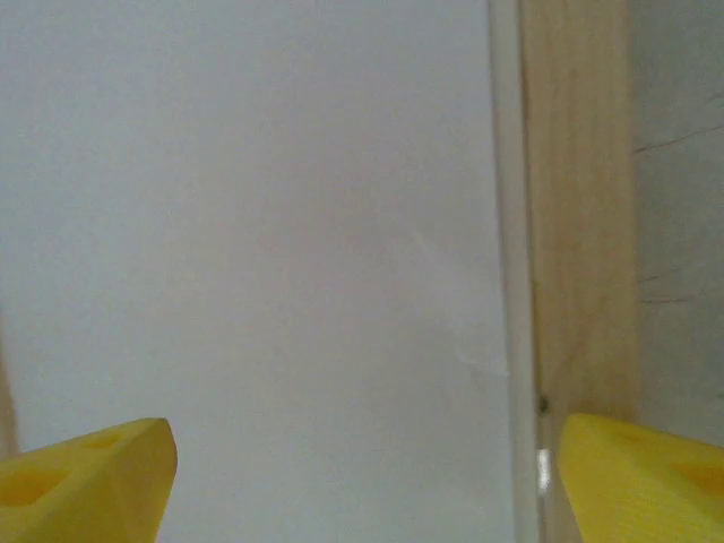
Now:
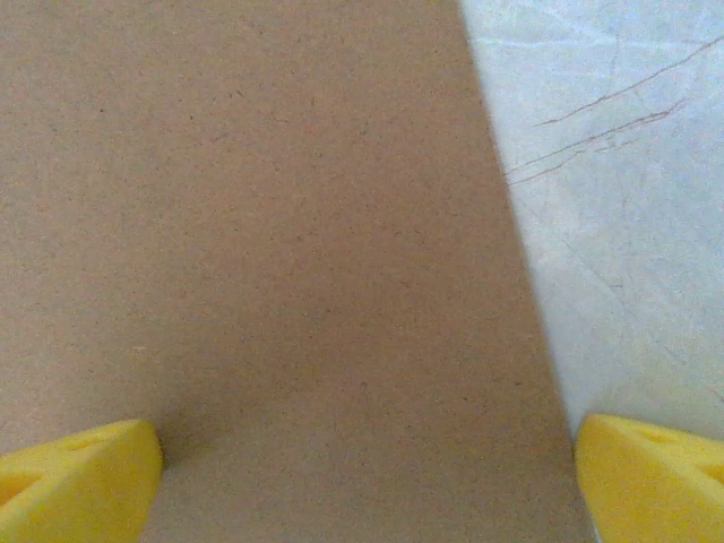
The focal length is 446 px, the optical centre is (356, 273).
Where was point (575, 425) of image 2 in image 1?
moved
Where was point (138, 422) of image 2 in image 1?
on the gripper
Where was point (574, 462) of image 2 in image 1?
moved
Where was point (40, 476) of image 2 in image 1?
on the gripper
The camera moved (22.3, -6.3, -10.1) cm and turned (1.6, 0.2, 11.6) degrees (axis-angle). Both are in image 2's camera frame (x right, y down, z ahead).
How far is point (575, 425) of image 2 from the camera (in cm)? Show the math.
Match in image 1: it moved, so can't triangulate
Depth ≈ 8.9 cm
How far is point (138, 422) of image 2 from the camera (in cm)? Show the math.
Match in image 1: it moves with the camera, so can't triangulate
Depth ≈ 8.8 cm
